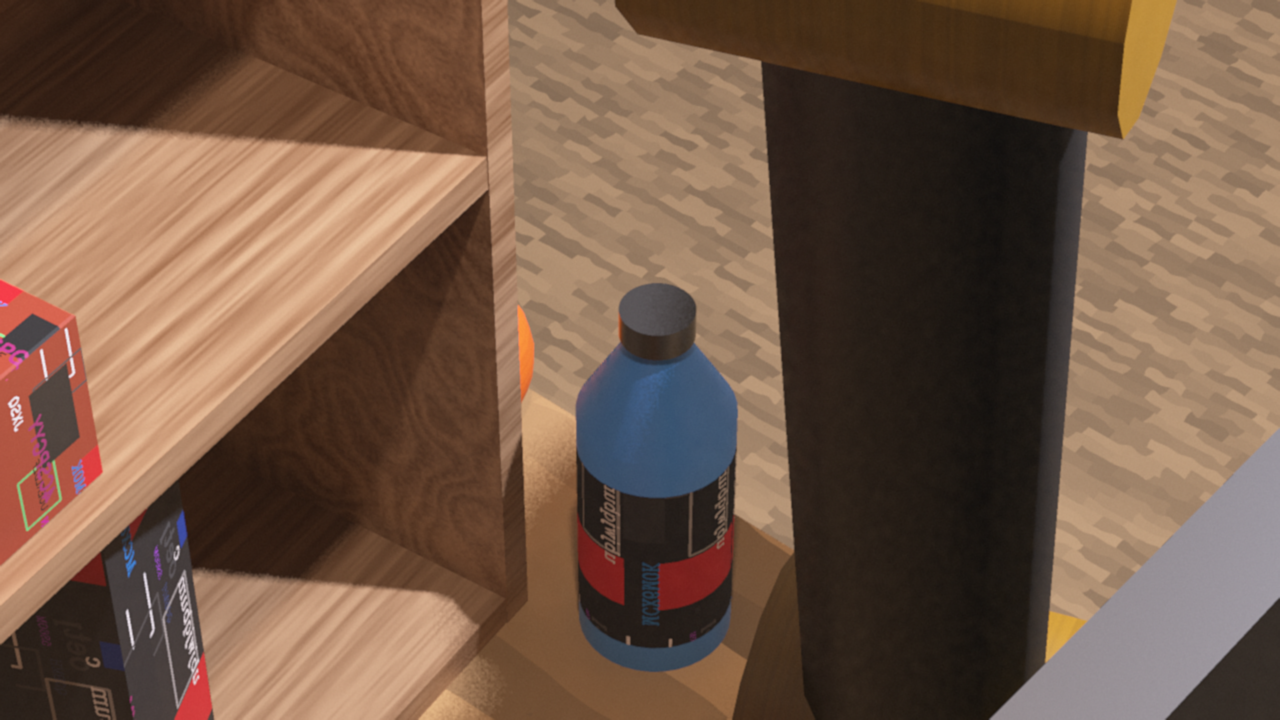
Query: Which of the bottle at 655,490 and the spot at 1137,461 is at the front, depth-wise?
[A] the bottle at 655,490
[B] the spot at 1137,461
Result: [A]
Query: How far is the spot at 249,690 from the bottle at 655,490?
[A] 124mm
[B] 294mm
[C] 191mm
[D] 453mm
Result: [C]
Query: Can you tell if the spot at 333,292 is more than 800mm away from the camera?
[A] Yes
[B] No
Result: [A]
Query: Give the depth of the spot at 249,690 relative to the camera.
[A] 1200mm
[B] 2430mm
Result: [A]
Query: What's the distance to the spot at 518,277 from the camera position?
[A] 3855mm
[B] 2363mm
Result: [B]
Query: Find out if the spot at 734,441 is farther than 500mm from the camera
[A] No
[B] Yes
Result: [B]
